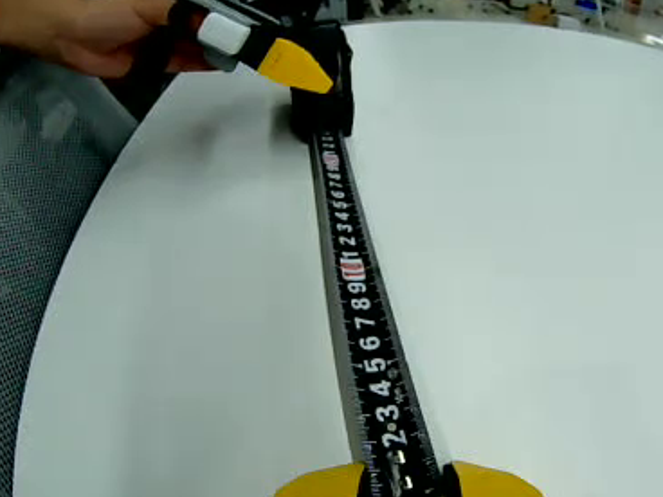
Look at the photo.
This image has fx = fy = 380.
How far from the camera would you say the surface at (125, 283) is? No need to be exact.
around 8 inches
How far is the surface at (618, 94) from where the picture was taken? No need to be exact.
around 13 inches
What distance separates the surface at (600, 27) from the camera? No need to be exact.
around 118 inches
Estimate the true distance between the surface at (618, 94) and the surface at (163, 452). No need to be exact.
around 20 inches
At what distance from the camera does the surface at (163, 452) appear? No need to be exact.
around 5 inches
